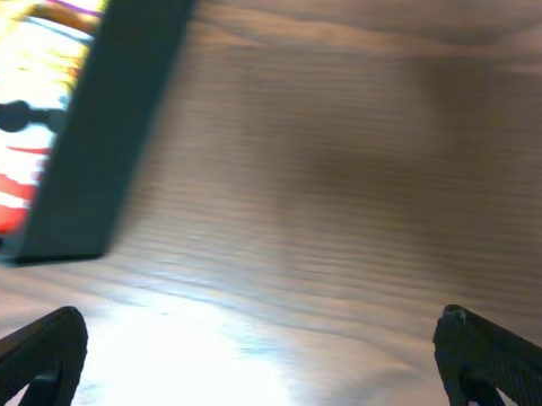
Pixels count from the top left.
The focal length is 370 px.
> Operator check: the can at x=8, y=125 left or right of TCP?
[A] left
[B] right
[A] left
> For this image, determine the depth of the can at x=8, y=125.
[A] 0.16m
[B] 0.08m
[A] 0.16m
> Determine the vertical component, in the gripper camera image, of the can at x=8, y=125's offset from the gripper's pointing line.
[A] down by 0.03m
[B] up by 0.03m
[B] up by 0.03m
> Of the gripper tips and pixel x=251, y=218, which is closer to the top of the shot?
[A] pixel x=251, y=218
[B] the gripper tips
[A] pixel x=251, y=218
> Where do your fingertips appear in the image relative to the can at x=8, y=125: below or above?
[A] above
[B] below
[B] below
